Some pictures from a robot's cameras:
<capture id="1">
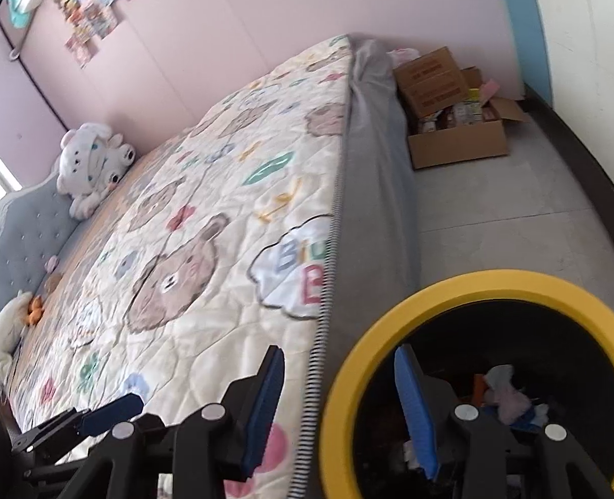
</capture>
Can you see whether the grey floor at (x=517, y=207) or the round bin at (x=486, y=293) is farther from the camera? The grey floor
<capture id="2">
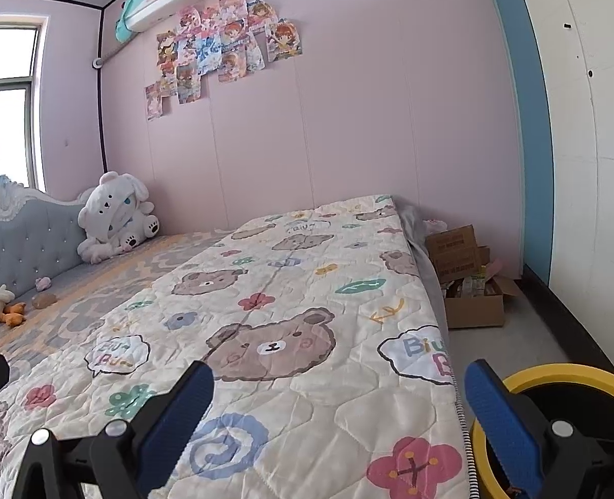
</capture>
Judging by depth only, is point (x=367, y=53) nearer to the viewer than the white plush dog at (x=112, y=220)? Yep
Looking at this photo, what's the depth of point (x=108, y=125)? Roughly 2114 mm
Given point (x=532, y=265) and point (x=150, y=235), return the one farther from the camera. Point (x=150, y=235)
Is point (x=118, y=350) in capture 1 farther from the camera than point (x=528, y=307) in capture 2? Nope
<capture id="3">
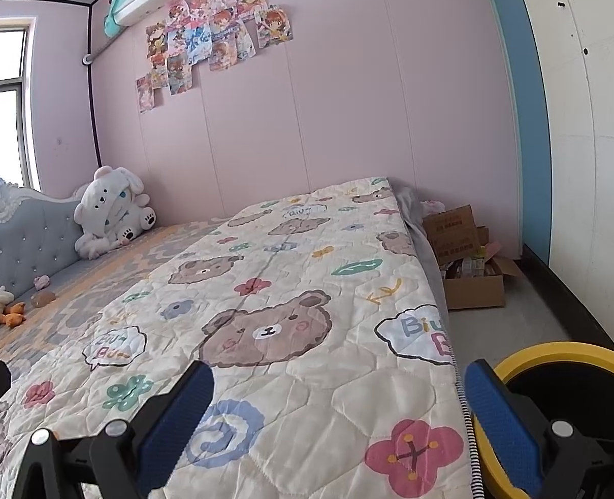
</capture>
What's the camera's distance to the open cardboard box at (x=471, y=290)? Roughly 1338 mm
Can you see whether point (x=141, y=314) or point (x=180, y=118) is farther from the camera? Point (x=180, y=118)
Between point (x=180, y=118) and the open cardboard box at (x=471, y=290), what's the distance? Roughly 2047 mm
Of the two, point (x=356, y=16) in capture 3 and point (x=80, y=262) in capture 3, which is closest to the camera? Point (x=356, y=16) in capture 3
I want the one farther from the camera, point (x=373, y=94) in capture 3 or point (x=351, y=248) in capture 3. Point (x=373, y=94) in capture 3
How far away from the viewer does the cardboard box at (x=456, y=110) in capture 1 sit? Roughly 1205 mm
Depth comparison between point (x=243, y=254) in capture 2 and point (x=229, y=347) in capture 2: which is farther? Point (x=243, y=254) in capture 2
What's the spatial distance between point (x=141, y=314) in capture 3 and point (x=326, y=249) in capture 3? Roughly 496 mm
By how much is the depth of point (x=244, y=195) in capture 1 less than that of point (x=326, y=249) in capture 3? 299 mm
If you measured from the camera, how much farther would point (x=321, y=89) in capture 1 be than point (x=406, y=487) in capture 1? Roughly 512 mm
